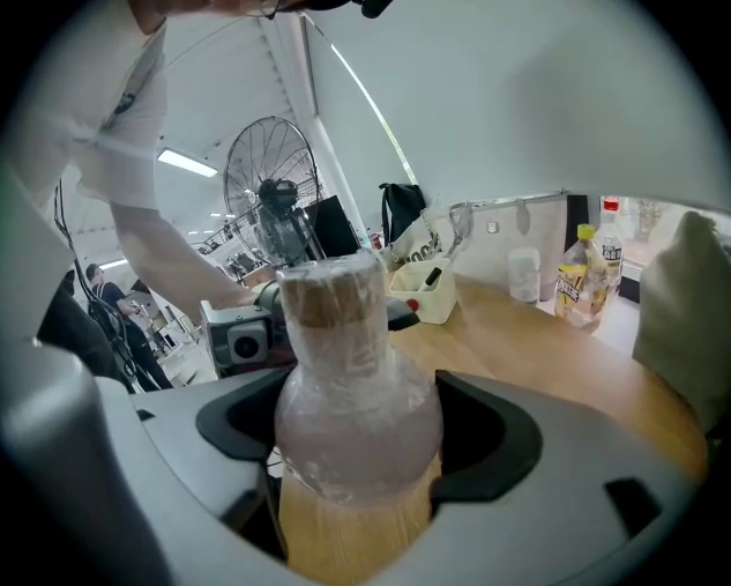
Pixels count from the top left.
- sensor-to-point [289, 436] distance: 67 mm.
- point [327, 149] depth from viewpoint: 2295 mm.
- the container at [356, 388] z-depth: 74 mm.
